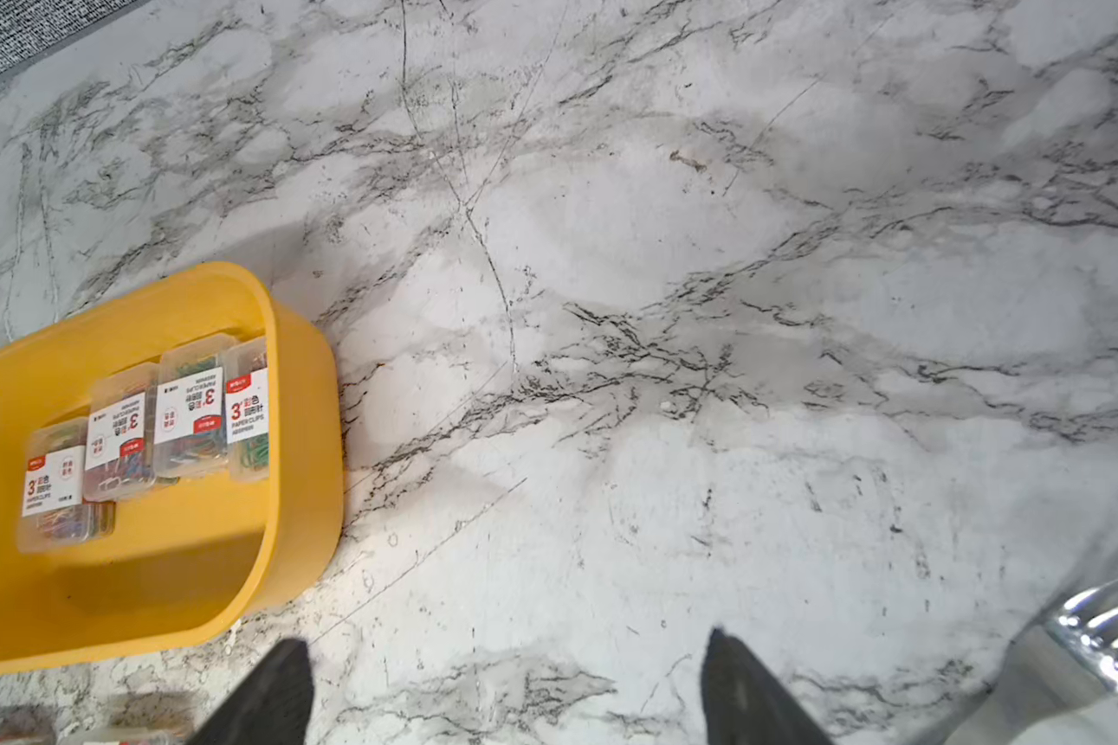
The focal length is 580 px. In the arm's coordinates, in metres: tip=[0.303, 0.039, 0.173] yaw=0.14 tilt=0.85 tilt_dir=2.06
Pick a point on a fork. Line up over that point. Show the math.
Fork: pixel (1097, 640)
Going straight down, the gripper lands at: (651, 604)
Gap right in the image ~ 0.142 m
Gap up in the image ~ -0.005 m
Image right, in the arm's axes = (cos(yaw), sin(yaw)) = (cos(0.14), sin(0.14)) = (0.990, 0.140)
Image up, in the arm's axes = (-sin(yaw), cos(yaw)) = (-0.140, 0.990)
Move = gap right * image right + gap up * image up = 0.142 * (0.990, 0.140) + (-0.005) * (-0.140, 0.990) = (0.141, 0.015) m
New position = tip + move = (0.303, 0.039) + (0.141, 0.015) = (0.444, 0.054) m
Distance to move = sqrt(0.141**2 + 0.015**2) = 0.142 m
Lined up already (within 0.02 m)? 0.142 >= 0.02, so no
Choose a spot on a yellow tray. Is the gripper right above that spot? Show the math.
Yellow tray: pixel (214, 547)
Going straight down, the gripper lands at: (651, 604)
Gap right in the image ~ -0.239 m
Gap up in the image ~ 0.018 m
Image right, in the arm's axes = (cos(yaw), sin(yaw)) = (cos(0.14), sin(0.14)) = (0.990, 0.140)
Image up, in the arm's axes = (-sin(yaw), cos(yaw)) = (-0.140, 0.990)
Move = gap right * image right + gap up * image up = -0.239 * (0.990, 0.140) + 0.018 * (-0.140, 0.990) = (-0.239, -0.016) m
New position = tip + move = (0.303, 0.039) + (-0.239, -0.016) = (0.064, 0.023) m
Distance to move = sqrt((-0.239)**2 + (-0.016)**2) = 0.240 m
Lined up (within 0.02 m)? 0.240 >= 0.02, so no
